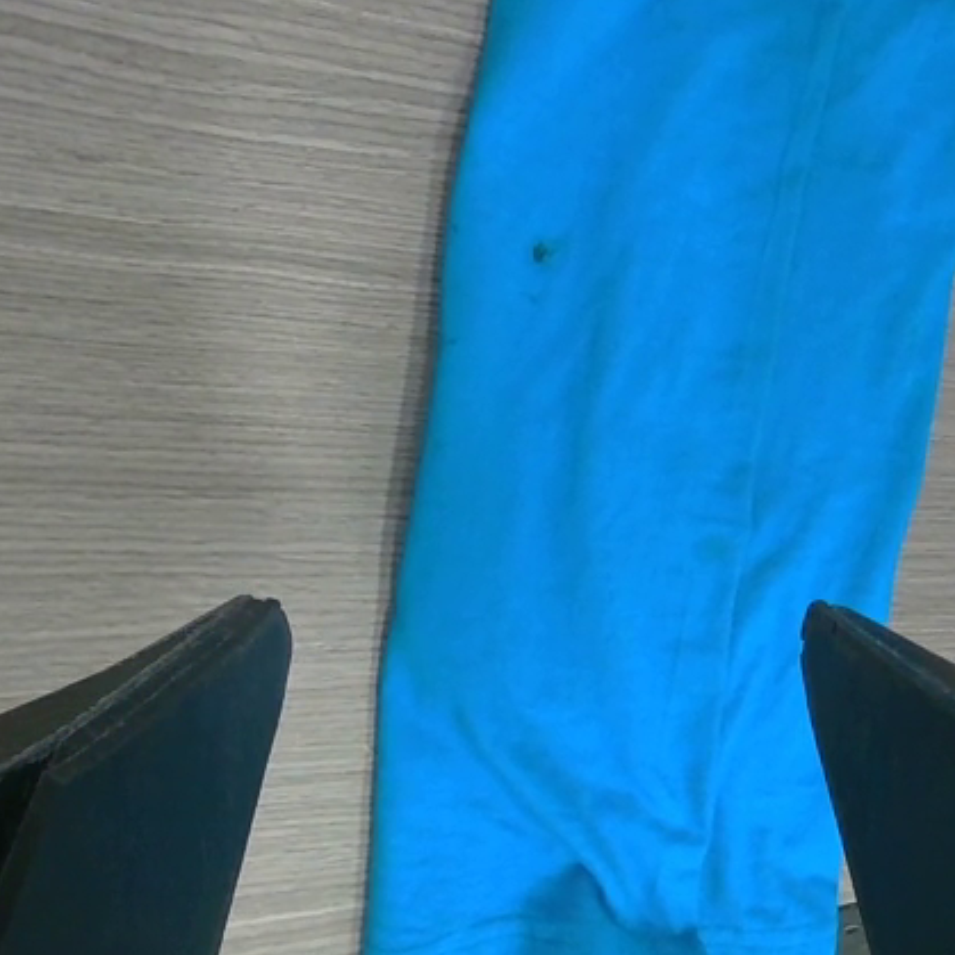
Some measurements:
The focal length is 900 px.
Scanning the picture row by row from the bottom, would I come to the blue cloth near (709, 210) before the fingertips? No.
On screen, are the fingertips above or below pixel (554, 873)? The fingertips appear above pixel (554, 873) in the frame.
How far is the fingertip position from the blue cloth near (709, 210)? It measures 0.194 m.
